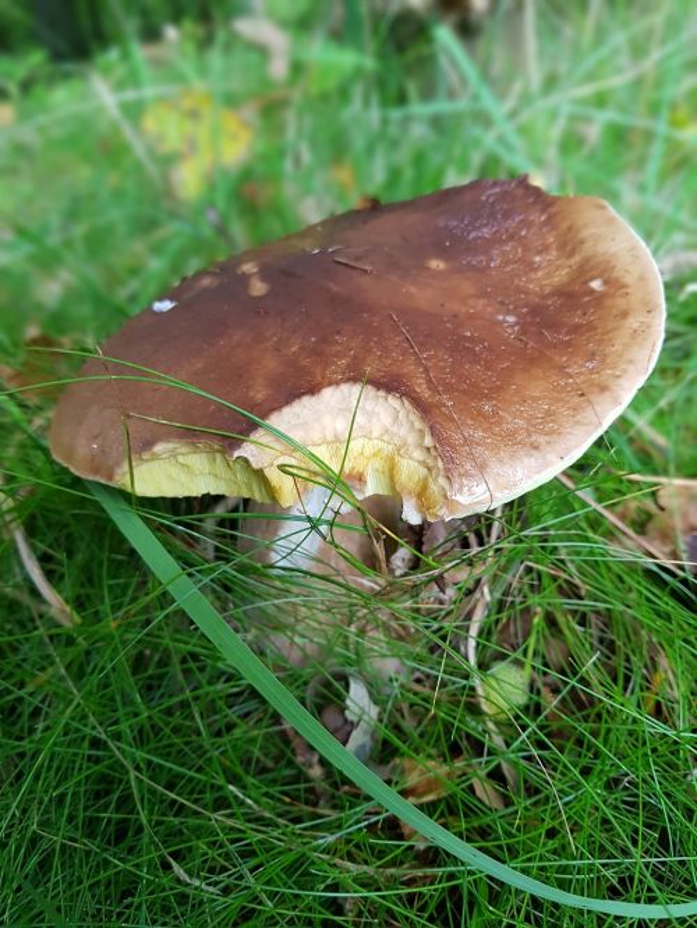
How much is the distance from the point at <66, 767> to the yellow leaf at <195, 138>, in centimeters?

35.6

Give the 3D distance separating the point at <190, 159> and the porcini mushroom at <381, 358>. (in centimeters)

31.8

Are the camera and the yellow leaf at <195, 138> separated by more than 27 cm? Write 1 for yes and 0 for no.

1

I need to know if the porcini mushroom at <381, 358> is closer than 20 cm to the camera. Write 1 for yes and 0 for no.

0

